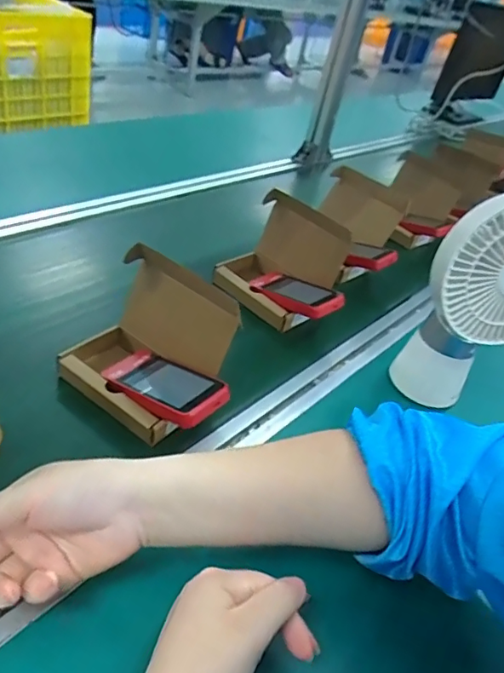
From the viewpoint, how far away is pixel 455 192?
1.051m

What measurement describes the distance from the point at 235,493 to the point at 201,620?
0.277 ft

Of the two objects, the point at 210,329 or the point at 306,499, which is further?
the point at 210,329

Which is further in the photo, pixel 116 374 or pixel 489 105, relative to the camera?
pixel 489 105

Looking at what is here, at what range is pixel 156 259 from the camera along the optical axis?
53.9cm

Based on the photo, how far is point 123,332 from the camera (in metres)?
0.586

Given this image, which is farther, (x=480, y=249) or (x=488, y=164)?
(x=488, y=164)

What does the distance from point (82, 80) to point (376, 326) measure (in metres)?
2.430

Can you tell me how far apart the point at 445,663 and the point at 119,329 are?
427mm

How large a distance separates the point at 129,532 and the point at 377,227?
0.707 m

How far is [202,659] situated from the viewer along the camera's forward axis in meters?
0.282

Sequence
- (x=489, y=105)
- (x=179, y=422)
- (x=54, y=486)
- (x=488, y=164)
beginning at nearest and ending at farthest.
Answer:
(x=54, y=486), (x=179, y=422), (x=488, y=164), (x=489, y=105)

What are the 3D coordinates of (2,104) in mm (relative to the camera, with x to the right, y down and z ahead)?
(-1021, -948, 2157)

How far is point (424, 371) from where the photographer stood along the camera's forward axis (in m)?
0.583

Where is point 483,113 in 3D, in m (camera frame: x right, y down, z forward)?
(1.113, -1.069, 2.532)

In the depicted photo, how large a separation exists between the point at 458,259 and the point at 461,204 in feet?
2.233

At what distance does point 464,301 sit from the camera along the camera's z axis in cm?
49.4

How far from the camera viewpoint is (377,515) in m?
0.363

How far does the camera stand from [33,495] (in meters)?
0.327

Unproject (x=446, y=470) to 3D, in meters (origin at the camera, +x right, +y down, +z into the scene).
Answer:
(0.127, 0.087, 0.343)

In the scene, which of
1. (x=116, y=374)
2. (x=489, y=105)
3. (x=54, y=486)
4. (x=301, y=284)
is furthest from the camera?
(x=489, y=105)

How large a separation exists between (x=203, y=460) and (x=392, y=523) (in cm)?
13.5

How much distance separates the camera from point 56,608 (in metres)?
0.354
